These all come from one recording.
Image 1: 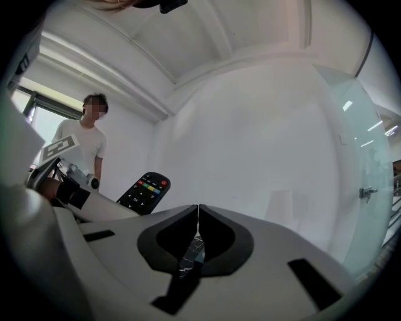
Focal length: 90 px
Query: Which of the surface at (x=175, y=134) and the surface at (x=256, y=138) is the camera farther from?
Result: The surface at (x=175, y=134) is further away.
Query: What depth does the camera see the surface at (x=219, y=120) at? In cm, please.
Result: The camera is 87.5 centimeters from the surface at (x=219, y=120).
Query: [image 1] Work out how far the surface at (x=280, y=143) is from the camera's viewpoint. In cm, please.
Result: Maybe 58.2 centimeters.
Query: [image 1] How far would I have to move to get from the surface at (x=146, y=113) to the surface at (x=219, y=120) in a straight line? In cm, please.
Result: Around 112.6 centimeters, point to point.
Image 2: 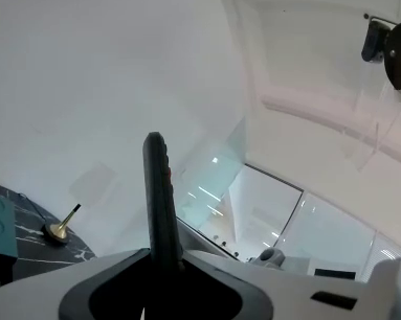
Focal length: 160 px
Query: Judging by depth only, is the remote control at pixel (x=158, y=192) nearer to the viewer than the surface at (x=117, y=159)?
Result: yes
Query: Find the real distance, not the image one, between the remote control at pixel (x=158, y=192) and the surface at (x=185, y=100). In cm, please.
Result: approx 102.4 centimeters
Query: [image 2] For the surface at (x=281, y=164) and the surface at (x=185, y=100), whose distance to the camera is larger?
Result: The surface at (x=281, y=164), it's more distant.
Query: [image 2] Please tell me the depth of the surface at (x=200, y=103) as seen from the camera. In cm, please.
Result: Close to 115.3 centimeters.
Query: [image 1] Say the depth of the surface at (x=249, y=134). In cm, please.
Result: Roughly 71.4 centimeters.
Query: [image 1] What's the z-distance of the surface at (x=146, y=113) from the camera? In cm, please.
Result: Looks like 124.4 centimeters.
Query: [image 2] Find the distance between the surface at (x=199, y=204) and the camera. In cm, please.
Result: Looks like 169.8 centimeters.
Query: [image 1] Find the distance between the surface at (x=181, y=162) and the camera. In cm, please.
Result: 100.5 centimeters or so.
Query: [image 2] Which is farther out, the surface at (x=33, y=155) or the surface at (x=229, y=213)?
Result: That would be the surface at (x=229, y=213).
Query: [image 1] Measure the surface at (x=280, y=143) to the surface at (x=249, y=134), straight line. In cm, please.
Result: Roughly 25.4 centimeters.
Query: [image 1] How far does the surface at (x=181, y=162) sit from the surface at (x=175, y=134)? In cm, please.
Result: Roughly 39.1 centimeters in a straight line.
